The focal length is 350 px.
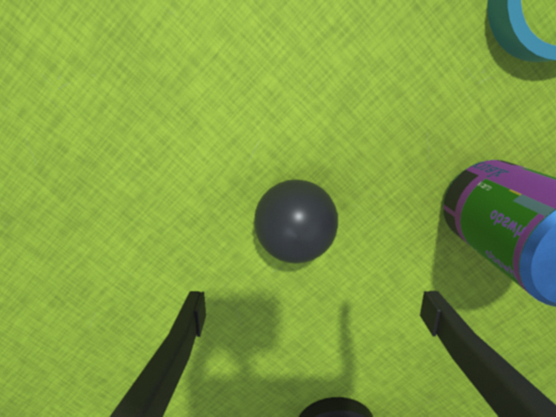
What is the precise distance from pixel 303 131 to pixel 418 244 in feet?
0.49

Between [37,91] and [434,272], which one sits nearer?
[37,91]

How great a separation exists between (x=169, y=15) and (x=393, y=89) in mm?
179

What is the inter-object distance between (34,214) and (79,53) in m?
0.14

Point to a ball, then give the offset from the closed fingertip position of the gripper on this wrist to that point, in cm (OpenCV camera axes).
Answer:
(295,221), offset (-0.5, -3.7, 7.6)

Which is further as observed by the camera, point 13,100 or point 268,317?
point 268,317

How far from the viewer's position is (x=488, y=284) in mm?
342

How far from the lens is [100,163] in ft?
0.98

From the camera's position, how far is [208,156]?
11.70 inches

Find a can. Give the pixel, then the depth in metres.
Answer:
(546, 232), 0.204 metres

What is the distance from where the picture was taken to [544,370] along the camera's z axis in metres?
0.38

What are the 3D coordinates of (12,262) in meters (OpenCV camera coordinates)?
(-0.247, 0.050, 0.327)

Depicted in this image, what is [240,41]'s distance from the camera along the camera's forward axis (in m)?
0.27

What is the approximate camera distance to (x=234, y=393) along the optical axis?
1.255ft

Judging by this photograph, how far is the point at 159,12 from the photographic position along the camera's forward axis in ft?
0.86

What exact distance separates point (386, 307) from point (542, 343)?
0.17m

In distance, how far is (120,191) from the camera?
1.004ft

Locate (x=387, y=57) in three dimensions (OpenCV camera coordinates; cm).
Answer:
(8.4, -11.6, 27.4)
